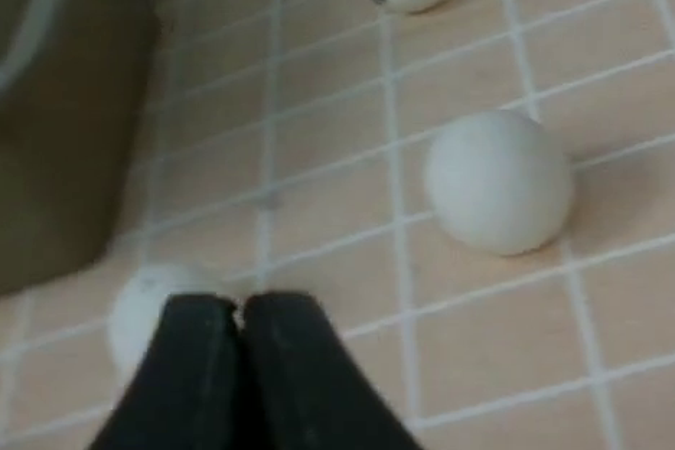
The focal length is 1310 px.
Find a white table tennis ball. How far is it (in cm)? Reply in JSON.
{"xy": [499, 178], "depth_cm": 34.8}
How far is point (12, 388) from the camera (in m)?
0.43
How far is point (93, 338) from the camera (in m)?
0.43
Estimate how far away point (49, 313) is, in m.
0.46
